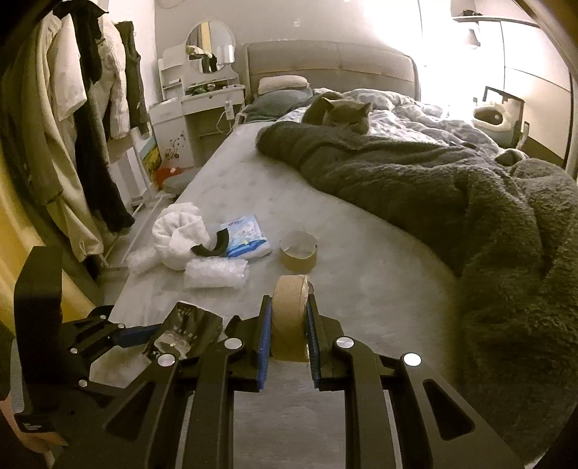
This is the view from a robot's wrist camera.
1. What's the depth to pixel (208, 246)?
26.8 centimeters
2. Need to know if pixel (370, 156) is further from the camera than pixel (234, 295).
yep
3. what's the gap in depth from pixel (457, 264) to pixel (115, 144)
65.8 centimeters
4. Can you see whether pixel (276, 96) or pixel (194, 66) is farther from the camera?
pixel (194, 66)
